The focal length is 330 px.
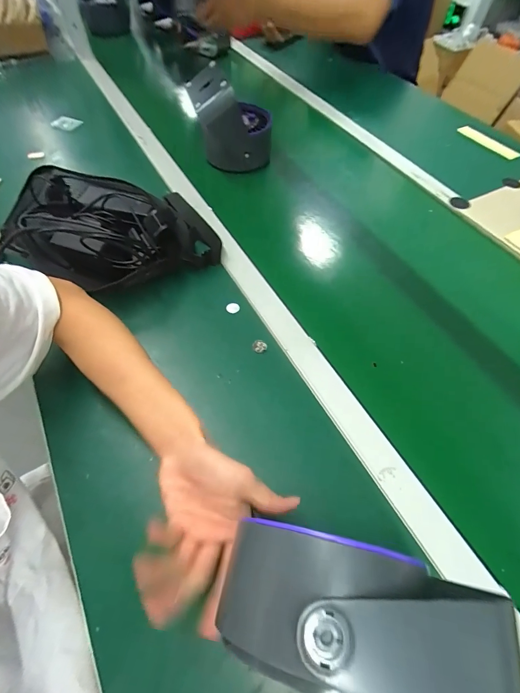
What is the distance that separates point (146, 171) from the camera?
0.68 m

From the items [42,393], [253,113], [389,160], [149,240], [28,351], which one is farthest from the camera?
[389,160]

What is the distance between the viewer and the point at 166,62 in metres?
1.05

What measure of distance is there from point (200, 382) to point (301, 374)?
12.9 centimetres

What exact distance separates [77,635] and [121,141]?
0.88 m

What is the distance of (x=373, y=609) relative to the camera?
0.571ft

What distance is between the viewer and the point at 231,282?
50.3 cm

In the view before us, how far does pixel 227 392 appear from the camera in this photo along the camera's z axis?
16.21 inches

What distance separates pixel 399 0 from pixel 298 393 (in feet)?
3.07

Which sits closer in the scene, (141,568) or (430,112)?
(141,568)

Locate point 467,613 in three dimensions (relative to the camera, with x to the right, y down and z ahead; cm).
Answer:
(11.1, 14.2, 17.5)

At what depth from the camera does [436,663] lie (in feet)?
0.54

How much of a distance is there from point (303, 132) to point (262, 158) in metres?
0.29

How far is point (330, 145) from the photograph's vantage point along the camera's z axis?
2.673 ft

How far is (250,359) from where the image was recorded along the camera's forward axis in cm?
43.3

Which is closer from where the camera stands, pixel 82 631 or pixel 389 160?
pixel 82 631

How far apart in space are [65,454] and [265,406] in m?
0.23

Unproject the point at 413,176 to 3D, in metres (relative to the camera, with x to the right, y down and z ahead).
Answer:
(0.324, -0.357, 0.690)

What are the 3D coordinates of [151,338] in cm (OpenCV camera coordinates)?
(-14.4, -1.1, 43.5)

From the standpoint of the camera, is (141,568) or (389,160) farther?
(389,160)

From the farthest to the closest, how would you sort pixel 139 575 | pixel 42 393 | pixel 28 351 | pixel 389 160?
pixel 389 160, pixel 42 393, pixel 28 351, pixel 139 575

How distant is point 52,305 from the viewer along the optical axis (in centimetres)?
34.0

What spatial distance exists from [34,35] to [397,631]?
132.4 cm
